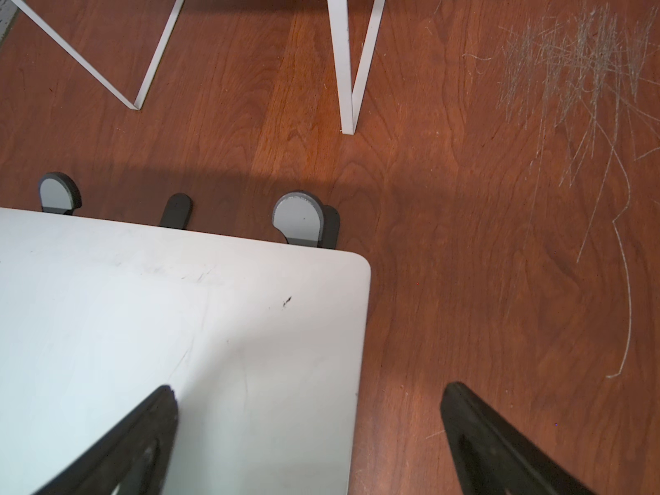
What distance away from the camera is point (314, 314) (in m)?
0.131

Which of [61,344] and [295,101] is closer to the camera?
[61,344]

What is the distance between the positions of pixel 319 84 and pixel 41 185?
276 mm

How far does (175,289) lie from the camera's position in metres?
0.136

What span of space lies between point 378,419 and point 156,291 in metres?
0.196

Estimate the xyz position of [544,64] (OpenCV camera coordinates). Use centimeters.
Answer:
(21.3, -17.0, 28.8)

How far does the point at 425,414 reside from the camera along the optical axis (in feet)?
0.756

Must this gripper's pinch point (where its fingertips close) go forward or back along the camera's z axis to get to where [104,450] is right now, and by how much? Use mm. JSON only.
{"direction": "back", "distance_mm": 28}

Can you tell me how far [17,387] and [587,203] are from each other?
0.398 m

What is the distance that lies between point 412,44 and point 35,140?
0.533 meters

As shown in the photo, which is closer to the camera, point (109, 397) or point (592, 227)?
point (109, 397)

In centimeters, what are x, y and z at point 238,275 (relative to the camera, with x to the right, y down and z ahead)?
(-4.8, 1.3, 14.0)

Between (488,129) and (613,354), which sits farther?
(488,129)

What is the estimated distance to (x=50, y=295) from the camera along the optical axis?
0.138m

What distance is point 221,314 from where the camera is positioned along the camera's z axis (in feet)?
0.429

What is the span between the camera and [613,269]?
236 millimetres

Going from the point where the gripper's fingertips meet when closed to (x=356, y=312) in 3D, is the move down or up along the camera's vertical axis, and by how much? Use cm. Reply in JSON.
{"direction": "up", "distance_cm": 2.1}

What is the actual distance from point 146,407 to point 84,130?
1.494 ft

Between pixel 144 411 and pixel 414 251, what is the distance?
23.0 cm

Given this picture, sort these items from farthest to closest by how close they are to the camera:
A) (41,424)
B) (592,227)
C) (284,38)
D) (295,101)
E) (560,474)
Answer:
(284,38), (295,101), (592,227), (41,424), (560,474)

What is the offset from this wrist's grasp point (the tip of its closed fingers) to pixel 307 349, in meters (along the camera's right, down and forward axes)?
(-0.005, -0.007, 0.030)

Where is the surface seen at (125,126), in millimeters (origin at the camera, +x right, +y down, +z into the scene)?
(-279, -154, 358)

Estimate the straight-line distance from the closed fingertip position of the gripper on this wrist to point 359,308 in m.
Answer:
0.047

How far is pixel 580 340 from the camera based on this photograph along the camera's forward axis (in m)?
0.228

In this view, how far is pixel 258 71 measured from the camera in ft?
1.137

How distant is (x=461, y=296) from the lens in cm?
24.7

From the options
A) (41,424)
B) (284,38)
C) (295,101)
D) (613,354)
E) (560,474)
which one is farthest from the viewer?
(284,38)
